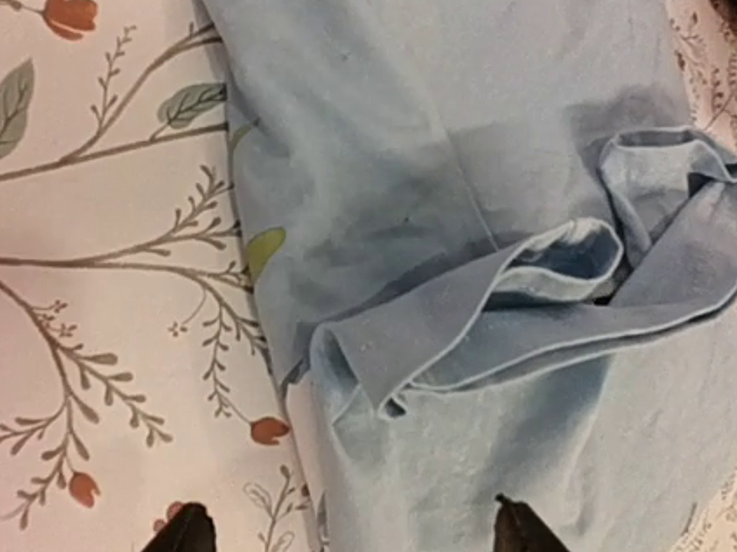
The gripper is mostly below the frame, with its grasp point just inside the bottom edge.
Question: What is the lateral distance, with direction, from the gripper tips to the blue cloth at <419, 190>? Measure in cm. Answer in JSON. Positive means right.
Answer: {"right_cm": 2.0}

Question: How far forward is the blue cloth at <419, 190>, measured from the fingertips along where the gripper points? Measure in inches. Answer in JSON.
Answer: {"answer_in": 4.5}

